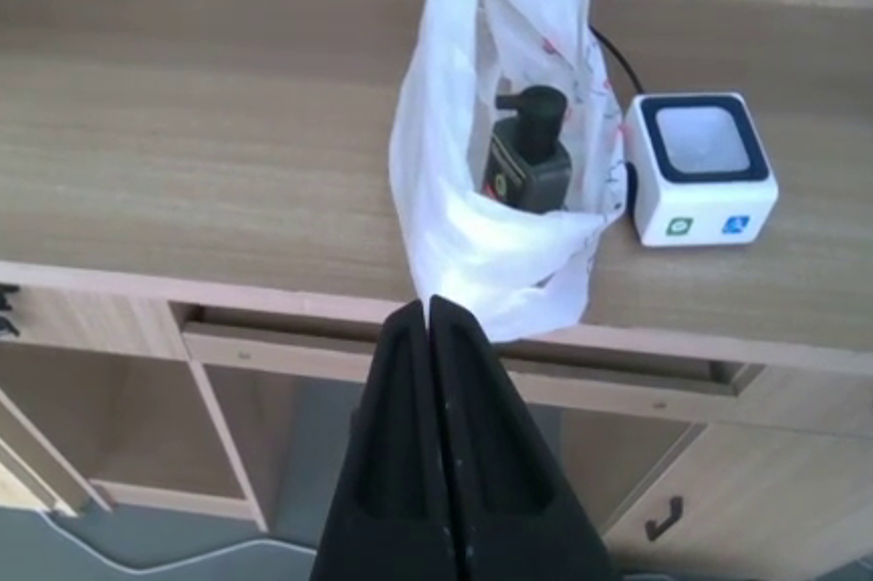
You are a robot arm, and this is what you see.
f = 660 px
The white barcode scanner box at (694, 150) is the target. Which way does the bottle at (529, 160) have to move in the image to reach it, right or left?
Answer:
Right.
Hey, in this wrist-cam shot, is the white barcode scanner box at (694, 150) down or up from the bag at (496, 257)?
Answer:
Up.
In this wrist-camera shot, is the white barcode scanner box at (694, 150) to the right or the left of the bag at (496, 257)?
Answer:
Right.
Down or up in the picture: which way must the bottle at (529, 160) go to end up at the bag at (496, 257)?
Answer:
Down.
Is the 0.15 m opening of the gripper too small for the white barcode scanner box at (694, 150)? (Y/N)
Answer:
N.
